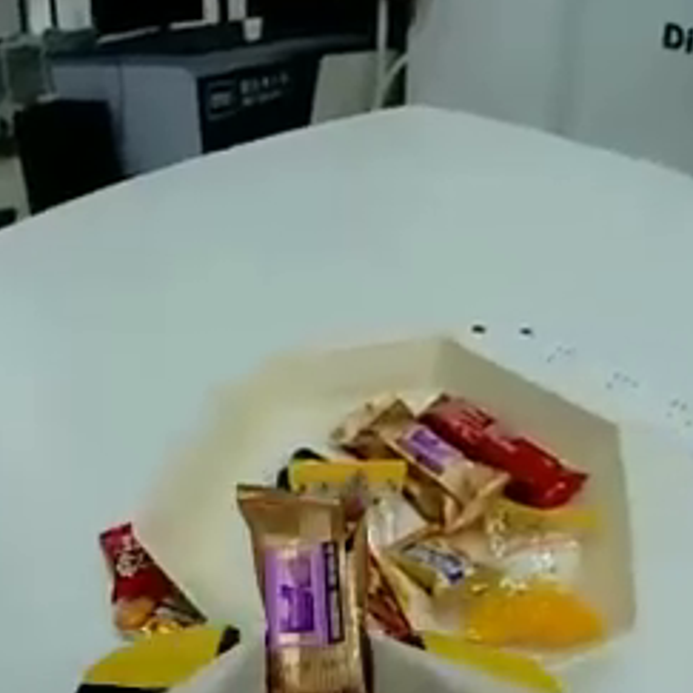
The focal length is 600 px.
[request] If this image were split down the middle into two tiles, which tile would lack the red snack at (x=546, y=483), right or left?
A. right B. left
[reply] B
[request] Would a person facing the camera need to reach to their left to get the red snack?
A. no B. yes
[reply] B
